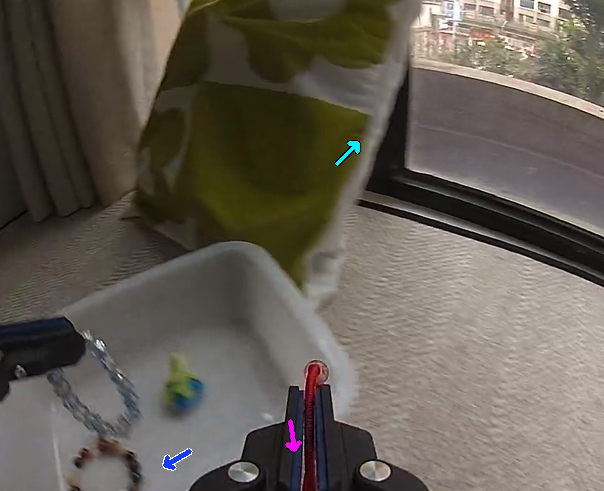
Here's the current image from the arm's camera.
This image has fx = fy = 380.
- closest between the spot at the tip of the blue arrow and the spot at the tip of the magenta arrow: The spot at the tip of the magenta arrow.
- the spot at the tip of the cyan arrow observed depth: 34 cm.
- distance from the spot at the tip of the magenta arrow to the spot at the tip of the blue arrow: 23 cm.
